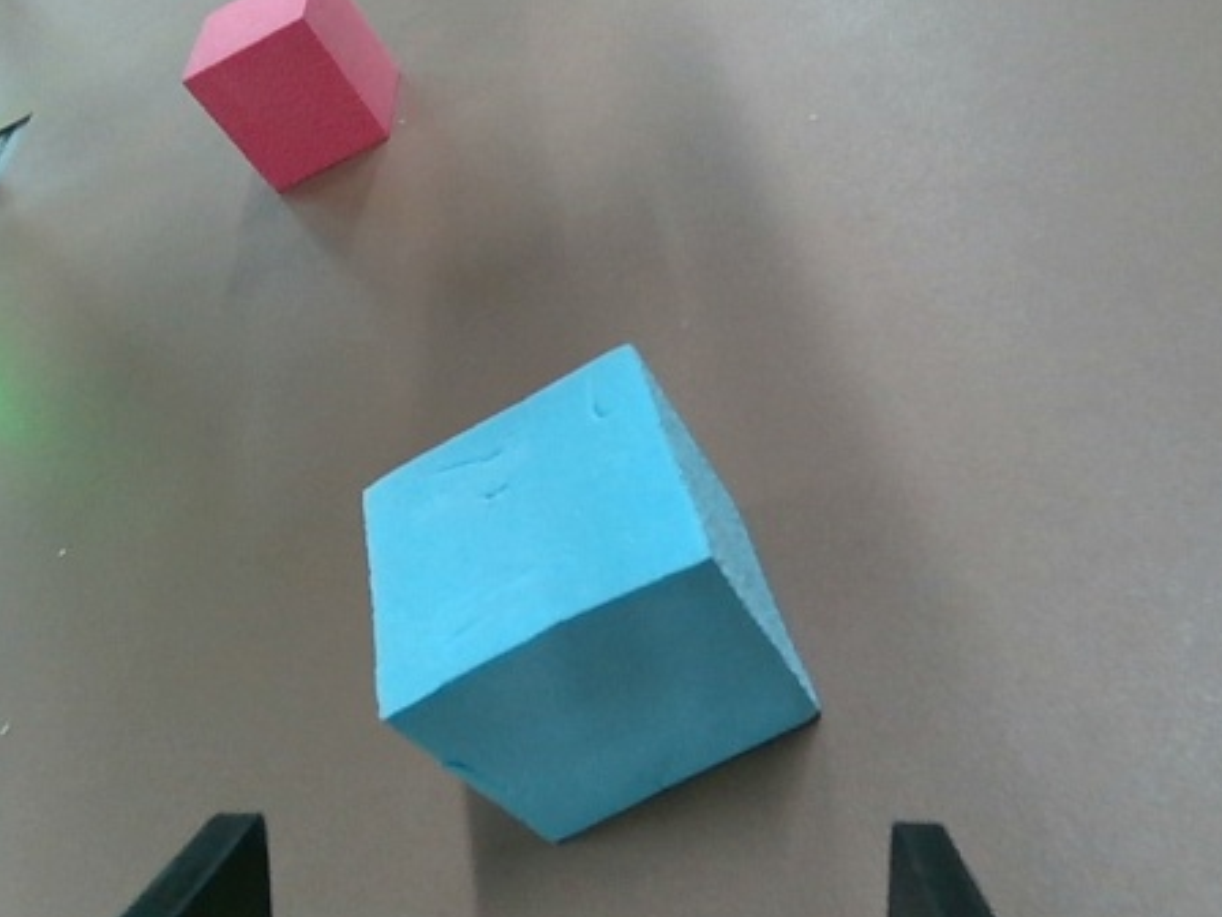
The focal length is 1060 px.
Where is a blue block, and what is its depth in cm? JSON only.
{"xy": [582, 645], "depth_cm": 17.6}
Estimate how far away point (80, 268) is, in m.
0.49
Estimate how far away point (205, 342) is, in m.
0.40
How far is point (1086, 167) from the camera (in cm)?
27.0
